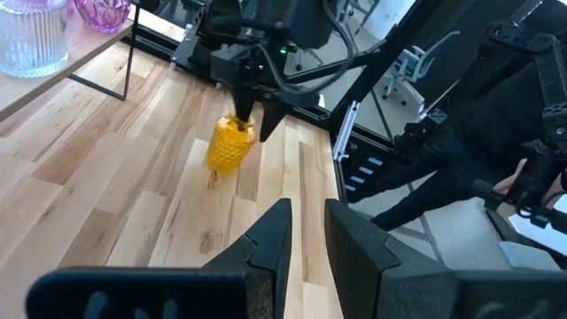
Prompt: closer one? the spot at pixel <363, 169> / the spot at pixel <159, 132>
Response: The spot at pixel <159, 132>.

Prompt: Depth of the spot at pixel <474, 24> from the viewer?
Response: 336.4 cm.

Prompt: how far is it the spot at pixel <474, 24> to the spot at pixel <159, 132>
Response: 409.3 cm.

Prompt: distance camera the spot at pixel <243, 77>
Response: 36.8 cm.

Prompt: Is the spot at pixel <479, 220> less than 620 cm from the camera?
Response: Yes.

